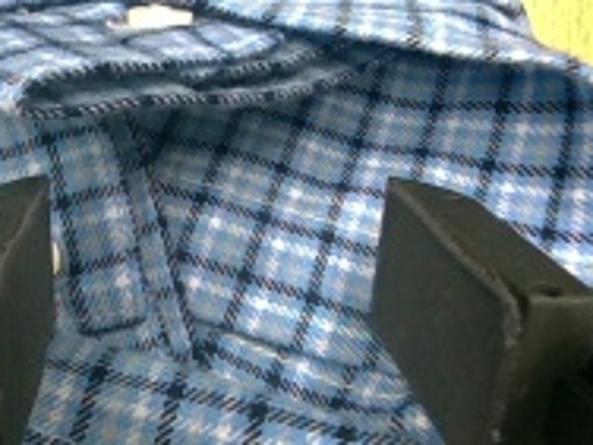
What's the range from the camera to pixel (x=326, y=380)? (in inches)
It's 4.2 inches away.
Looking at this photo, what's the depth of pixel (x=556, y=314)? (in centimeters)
I'd estimate 7.2 centimeters.
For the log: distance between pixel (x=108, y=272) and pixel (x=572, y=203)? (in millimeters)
Straight line: 81 millimeters.
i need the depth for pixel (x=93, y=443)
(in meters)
0.094 meters.
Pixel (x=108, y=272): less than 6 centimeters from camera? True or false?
false
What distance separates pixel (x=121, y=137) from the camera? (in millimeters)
113 millimeters, roughly.
